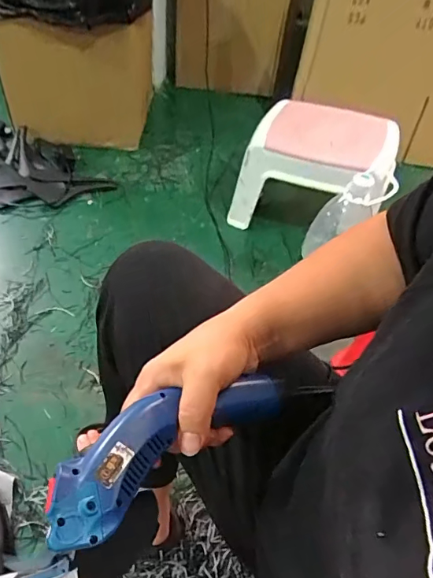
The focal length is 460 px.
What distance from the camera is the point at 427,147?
1363 millimetres

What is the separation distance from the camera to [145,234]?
1231 millimetres

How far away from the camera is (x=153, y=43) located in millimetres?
1462

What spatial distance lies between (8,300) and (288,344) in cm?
78.7

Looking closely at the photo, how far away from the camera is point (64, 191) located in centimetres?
121.8

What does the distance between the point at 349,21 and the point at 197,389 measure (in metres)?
1.24

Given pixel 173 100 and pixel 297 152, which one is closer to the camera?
pixel 297 152

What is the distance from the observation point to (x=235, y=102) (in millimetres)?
1506

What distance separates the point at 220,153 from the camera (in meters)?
1.40

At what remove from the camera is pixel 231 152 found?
1.42 m

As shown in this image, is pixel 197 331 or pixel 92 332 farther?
pixel 92 332

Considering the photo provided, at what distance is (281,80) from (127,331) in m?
1.37

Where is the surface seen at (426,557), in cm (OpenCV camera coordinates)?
(9.5, 12.5, 21.0)

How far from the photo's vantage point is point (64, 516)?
0.24 meters

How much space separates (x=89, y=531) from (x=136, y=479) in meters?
0.04

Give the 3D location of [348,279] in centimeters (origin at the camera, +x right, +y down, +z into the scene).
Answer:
(9.6, 0.0, 39.1)

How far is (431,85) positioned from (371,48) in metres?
0.17

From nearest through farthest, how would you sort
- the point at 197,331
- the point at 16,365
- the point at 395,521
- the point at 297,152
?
1. the point at 395,521
2. the point at 197,331
3. the point at 16,365
4. the point at 297,152

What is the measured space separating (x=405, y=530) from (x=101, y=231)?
1.05m

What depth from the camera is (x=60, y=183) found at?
1.23 metres

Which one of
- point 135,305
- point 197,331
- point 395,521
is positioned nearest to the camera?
point 395,521

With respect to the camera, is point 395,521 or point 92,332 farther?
point 92,332

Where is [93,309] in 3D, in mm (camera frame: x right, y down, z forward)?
(-275, 49, 990)
